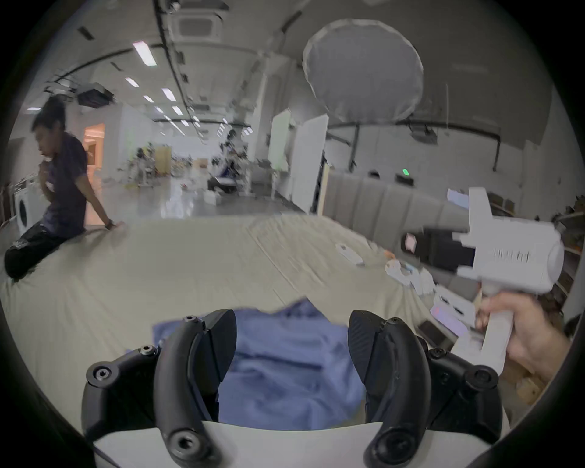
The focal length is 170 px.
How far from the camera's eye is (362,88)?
861 millimetres
